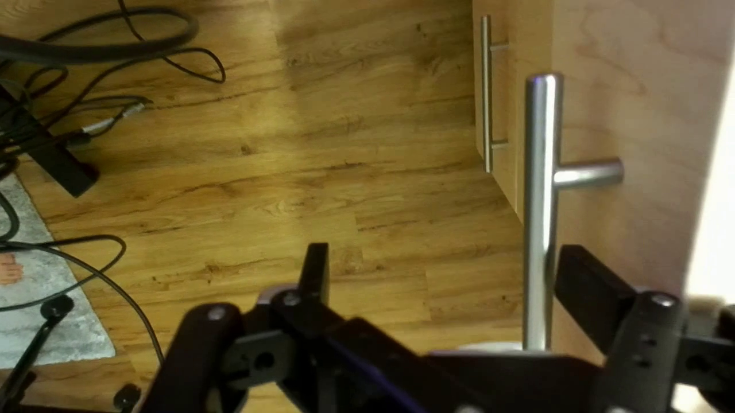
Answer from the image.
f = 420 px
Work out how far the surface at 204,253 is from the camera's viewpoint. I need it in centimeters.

The depth is 110 cm.

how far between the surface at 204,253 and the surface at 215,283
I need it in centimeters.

Just about 10 cm.

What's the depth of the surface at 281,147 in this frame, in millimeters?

Around 958 mm.

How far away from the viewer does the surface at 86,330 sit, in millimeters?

I'd estimate 1251 mm.

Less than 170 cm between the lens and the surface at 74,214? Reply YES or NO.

YES

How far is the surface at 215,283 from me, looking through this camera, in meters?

I'd say 1.15 m.

